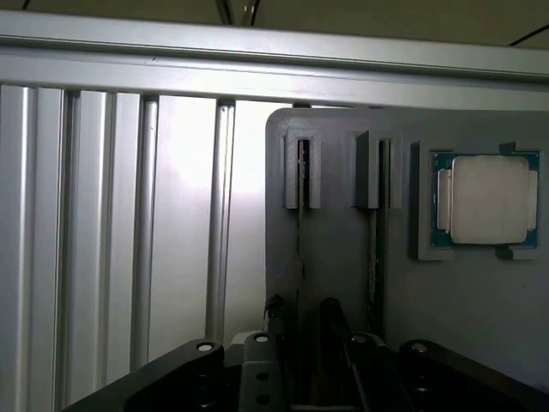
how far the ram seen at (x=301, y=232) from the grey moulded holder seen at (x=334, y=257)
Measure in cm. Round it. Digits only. 2
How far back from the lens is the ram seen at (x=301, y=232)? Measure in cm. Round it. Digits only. 16
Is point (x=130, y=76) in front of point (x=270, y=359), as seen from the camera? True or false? False
